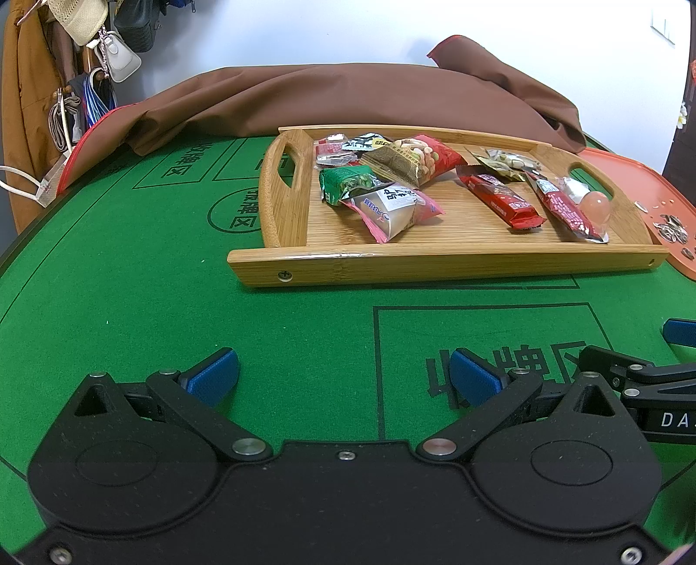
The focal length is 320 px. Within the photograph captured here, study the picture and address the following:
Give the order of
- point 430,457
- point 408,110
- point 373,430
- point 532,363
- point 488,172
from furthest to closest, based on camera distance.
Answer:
1. point 408,110
2. point 488,172
3. point 532,363
4. point 373,430
5. point 430,457

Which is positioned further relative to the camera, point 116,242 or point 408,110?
point 408,110

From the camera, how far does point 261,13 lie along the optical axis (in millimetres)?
672

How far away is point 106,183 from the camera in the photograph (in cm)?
33.3

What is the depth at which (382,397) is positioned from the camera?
0.143 m

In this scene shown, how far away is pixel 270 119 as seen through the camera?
1.304 ft

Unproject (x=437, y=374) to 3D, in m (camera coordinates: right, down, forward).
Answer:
(0.045, 0.050, 0.152)

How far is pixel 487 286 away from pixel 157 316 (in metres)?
0.211

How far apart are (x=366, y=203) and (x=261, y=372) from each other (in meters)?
0.123

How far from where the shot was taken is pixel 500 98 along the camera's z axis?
0.448m

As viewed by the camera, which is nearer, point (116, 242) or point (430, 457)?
point (430, 457)

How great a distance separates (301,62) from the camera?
2.567 ft

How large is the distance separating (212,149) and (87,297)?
272 millimetres

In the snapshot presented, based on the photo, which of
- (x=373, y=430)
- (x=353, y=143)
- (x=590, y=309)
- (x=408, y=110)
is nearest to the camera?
(x=373, y=430)

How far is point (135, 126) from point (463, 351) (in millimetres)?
466

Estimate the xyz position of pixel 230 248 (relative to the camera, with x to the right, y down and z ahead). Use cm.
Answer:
(-8.5, -1.9, 22.5)

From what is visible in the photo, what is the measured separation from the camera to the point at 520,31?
2.141 ft

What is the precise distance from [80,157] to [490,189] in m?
0.491

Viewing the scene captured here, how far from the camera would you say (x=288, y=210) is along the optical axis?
0.215m

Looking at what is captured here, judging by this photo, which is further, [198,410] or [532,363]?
[532,363]

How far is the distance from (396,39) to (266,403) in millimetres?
945

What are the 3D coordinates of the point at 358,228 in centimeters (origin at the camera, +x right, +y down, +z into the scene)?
(0.8, -3.2, 22.5)

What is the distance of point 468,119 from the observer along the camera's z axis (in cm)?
39.4
